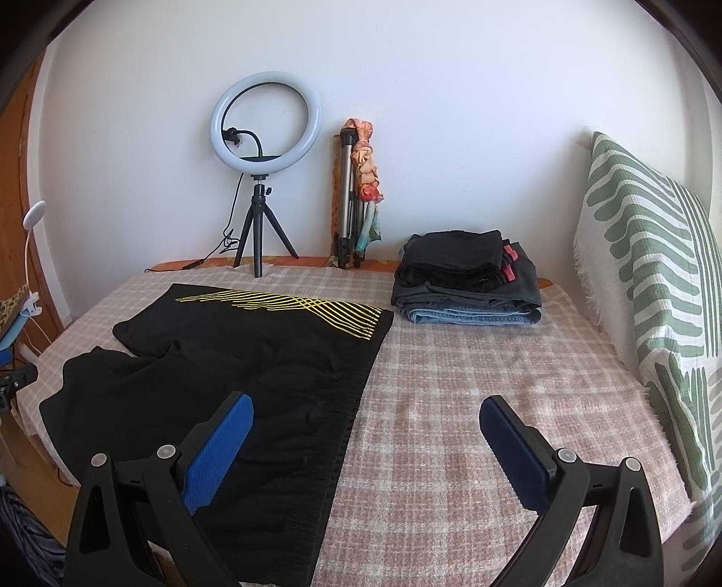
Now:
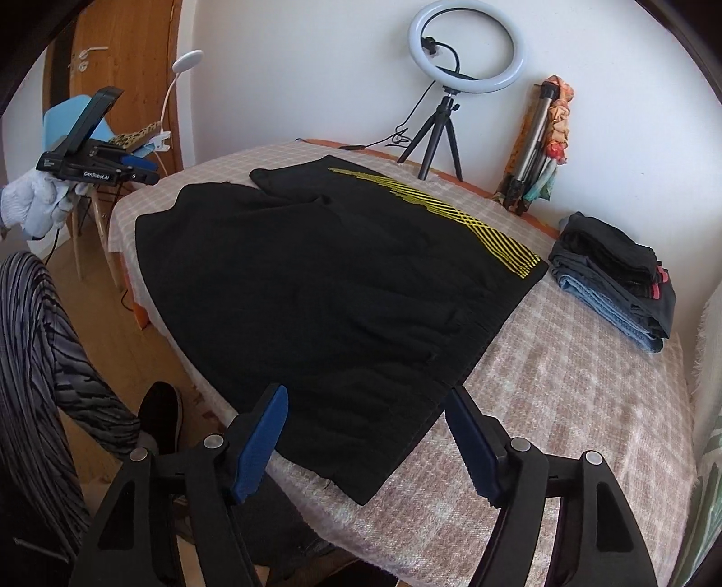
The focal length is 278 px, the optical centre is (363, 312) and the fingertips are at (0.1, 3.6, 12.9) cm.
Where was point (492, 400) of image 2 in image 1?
[374, 469]
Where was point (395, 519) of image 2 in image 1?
out of view
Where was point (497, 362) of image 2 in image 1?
[367, 433]
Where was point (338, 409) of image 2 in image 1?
[251, 533]
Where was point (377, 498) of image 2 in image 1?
[316, 582]
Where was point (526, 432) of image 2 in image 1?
[419, 479]
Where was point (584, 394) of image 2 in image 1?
[468, 412]
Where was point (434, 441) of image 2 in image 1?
[338, 524]
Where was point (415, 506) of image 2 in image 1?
[350, 576]
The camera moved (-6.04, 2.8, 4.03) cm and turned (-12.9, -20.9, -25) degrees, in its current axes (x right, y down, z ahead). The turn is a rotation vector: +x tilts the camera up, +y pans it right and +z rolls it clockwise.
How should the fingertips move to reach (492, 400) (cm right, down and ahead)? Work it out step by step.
Same point in image 1: (374, 469)
Lens distortion: too large to triangulate
Estimated depth ≈ 19.8 cm
Right of the camera ≈ 10.3 cm
Down from the camera ≈ 7.1 cm
From the fingertips = (right, down, depth) − fingertips = (10.3, 7.1, 19.8) − (0.1, 3.6, 12.9) = (10.2, 3.5, 6.9) cm
Between the fingers? no
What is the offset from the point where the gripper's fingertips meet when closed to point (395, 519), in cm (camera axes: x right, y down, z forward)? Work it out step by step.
Same point in image 1: out of view, so can't triangulate
Estimated depth ≈ 13.4 cm
Right of the camera ≈ 2.0 cm
Down from the camera ≈ 12.6 cm
From the fingertips = (right, down, depth) − fingertips = (2.0, 12.6, 13.4) − (0.1, 3.6, 12.9) = (1.9, 9.0, 0.5) cm
Between the fingers? no
